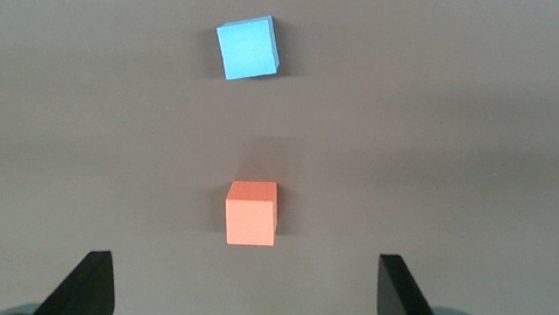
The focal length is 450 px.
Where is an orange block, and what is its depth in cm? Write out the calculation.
Position in the image: (252, 200)
Endpoints: (251, 182), (251, 244)
Size in pixels = 244 - 182 = 62 px
Physical size ~ 8.0 cm
Distance = focal length * physical size / size in pixels = 450 * 8.0 / 62 = 58.1 cm
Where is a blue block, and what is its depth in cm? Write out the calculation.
Position in the image: (247, 40)
Endpoints: (244, 20), (252, 76)
Size in pixels = sqrt((252 - 244)**2 + (76 - 20)**2) = 57 px
Physical size ~ 6.5 cm
Distance = focal length * physical size / size in pixels = 450 * 6.5 / 57 = 51.3 cm
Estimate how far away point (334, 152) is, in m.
0.602
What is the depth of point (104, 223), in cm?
65.1
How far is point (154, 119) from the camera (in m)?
0.605
